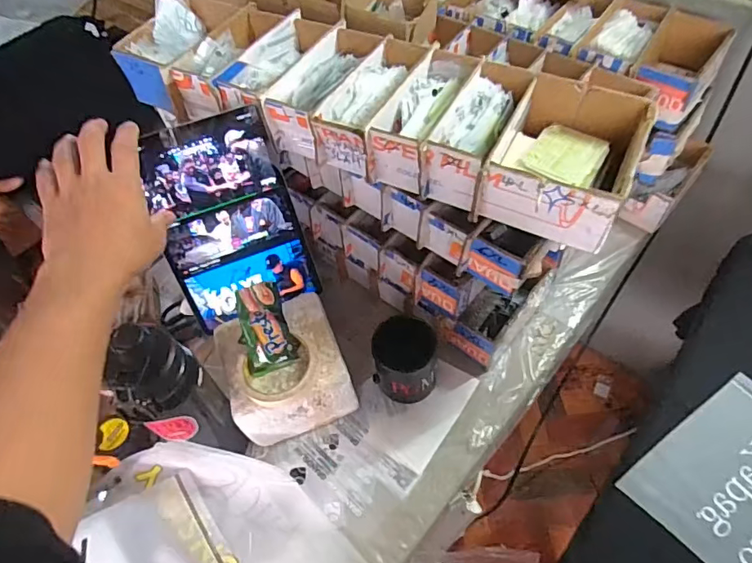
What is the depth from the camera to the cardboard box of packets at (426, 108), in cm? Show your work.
Opposite edges: (442, 50), (384, 184)
Physical size parallel to the image plane: about 16.5 cm
Size in the image = sqrt((442 - 384)^2 + (184 - 50)^2) = 146 px
Focal length: about 500 px
Depth = focal length * physical size / size in the image = 500 * 16.5 / 146 = 56.5 cm
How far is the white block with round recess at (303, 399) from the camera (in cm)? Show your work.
Opposite edges: (235, 319), (280, 441)
Physical size parallel to the image plane: about 16.7 cm
Size in the image = sqrt((280 - 235)^2 + (441 - 319)^2) = 130 px
Depth = focal length * physical size / size in the image = 500 * 16.7 / 130 = 64.2 cm
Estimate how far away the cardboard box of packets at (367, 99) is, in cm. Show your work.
Opposite edges: (391, 37), (331, 166)
Physical size parallel to the image plane: about 16.5 cm
Size in the image = sqrt((391 - 331)^2 + (166 - 37)^2) = 142 px
Depth = focal length * physical size / size in the image = 500 * 16.5 / 142 = 58.1 cm
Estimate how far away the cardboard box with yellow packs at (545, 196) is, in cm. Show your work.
Opposite edges: (589, 84), (537, 236)
Physical size parallel to the image plane: about 16.9 cm
Size in the image = sqrt((589 - 537)^2 + (236 - 84)^2) = 161 px
Depth = focal length * physical size / size in the image = 500 * 16.9 / 161 = 52.5 cm
